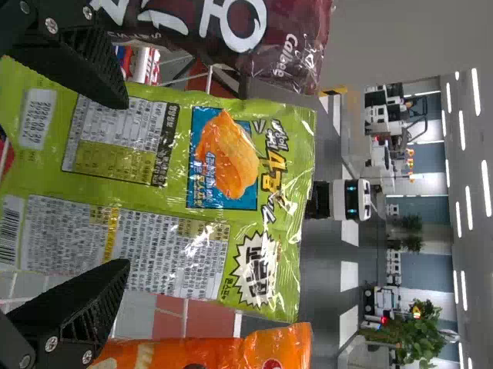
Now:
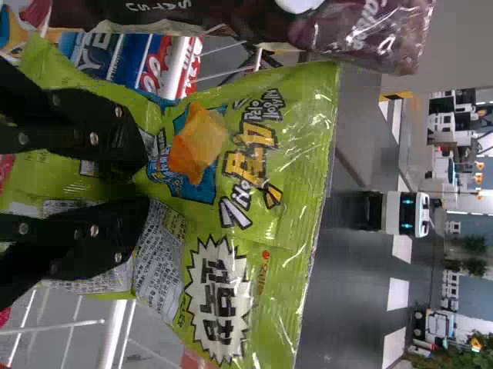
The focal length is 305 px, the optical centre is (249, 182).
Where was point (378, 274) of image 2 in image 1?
[330, 259]
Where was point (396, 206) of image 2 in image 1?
[341, 193]
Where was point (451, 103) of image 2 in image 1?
[383, 96]
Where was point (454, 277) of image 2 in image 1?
[396, 255]
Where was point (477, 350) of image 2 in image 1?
[418, 316]
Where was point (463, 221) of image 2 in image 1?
[400, 203]
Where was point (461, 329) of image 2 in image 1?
[404, 300]
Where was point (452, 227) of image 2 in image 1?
[392, 209]
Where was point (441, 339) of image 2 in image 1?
[388, 311]
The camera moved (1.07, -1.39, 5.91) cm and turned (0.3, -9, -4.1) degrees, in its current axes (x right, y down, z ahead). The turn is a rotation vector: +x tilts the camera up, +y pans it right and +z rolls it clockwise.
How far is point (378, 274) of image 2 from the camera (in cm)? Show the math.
Match in image 1: (330, 259)
Lens distortion: small
Corrected for the turn = (330, 259) rotated by (-0.3, 9, 4.1) degrees = (378, 273)
Shift in y = 273 - 274 = -1 px, too small to triangulate
Depth by eye ≈ 400.8 cm
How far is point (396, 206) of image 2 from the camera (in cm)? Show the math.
Match in image 1: (341, 193)
Lens distortion: small
Corrected for the turn = (341, 193) rotated by (-0.3, 9, 4.1) degrees = (395, 204)
Shift in y = 204 - 206 = -2 px, too small to triangulate
Depth by eye ≈ 322.5 cm
